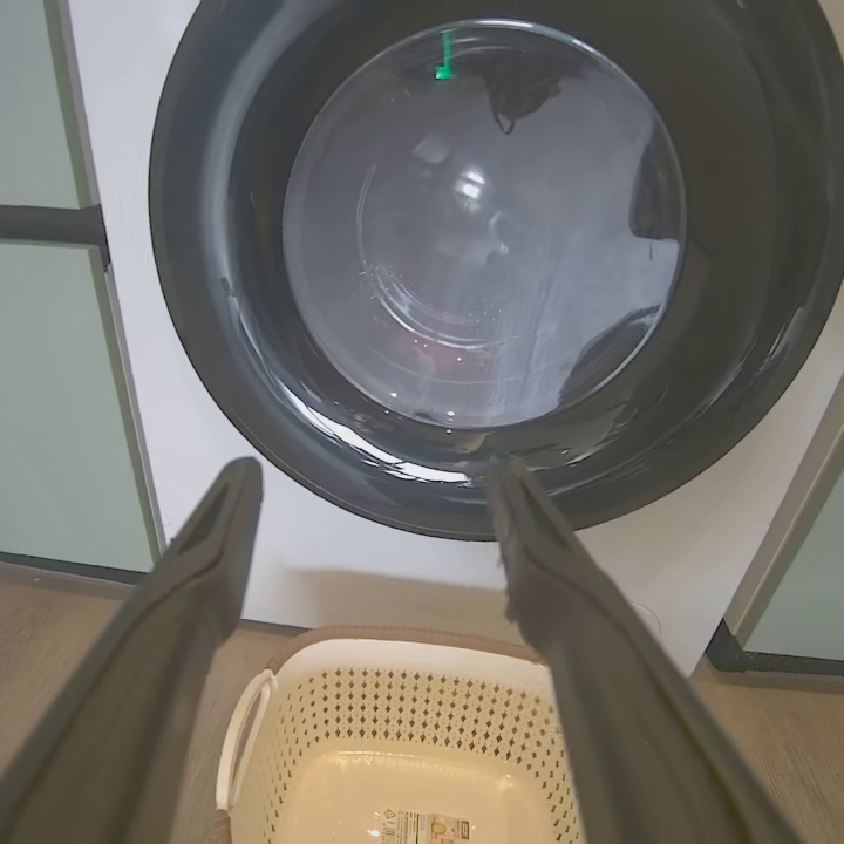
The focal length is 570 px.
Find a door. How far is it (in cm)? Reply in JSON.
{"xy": [508, 235], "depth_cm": 43.8}
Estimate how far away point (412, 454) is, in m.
0.499
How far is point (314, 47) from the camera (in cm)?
36.6
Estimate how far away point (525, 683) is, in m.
0.523
